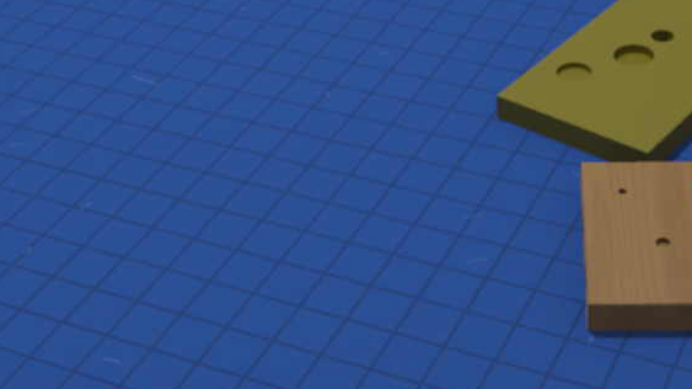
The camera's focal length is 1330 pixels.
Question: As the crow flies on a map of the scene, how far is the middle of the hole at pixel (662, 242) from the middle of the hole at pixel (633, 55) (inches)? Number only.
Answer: 7.2

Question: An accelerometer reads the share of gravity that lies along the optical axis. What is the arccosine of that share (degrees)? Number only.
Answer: 53

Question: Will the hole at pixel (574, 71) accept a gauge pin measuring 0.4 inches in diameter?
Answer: yes

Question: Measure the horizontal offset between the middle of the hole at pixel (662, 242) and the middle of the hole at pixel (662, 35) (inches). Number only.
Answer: 8.1

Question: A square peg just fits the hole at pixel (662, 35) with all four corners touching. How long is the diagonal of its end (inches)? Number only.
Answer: 0.6

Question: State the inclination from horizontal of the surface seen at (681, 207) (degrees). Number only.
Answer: 0

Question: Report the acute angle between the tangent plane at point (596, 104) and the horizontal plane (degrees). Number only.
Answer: 0

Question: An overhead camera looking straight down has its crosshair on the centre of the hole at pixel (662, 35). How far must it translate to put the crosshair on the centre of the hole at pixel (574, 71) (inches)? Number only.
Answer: 2.8

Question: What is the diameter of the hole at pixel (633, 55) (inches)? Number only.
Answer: 1.0

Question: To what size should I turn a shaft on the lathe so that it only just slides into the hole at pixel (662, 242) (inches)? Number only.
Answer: 0.3

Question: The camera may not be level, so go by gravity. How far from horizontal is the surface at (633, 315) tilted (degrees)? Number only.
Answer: 90

